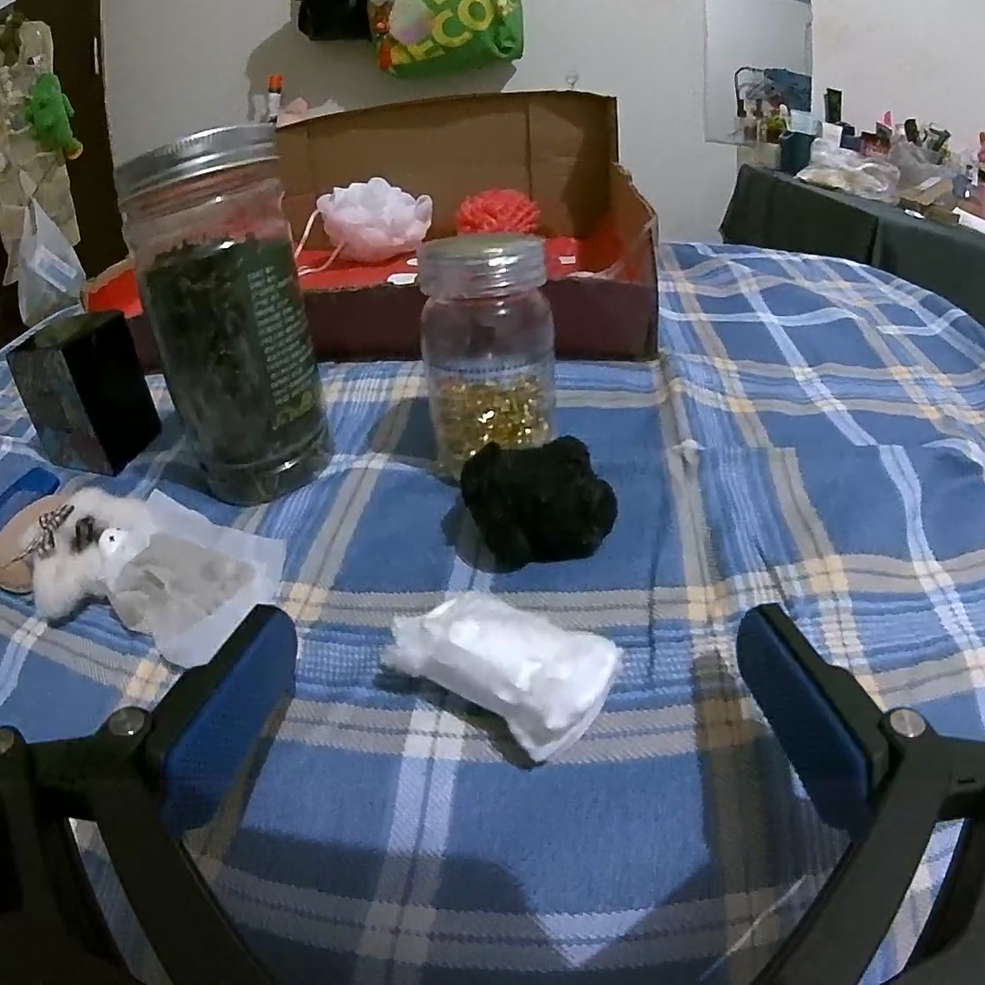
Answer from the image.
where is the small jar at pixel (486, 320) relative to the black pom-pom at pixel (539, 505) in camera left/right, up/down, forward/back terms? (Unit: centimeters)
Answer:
1.5 left / 5.3 up / 1.3 forward
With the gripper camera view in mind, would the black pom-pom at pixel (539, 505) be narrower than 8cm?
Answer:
yes
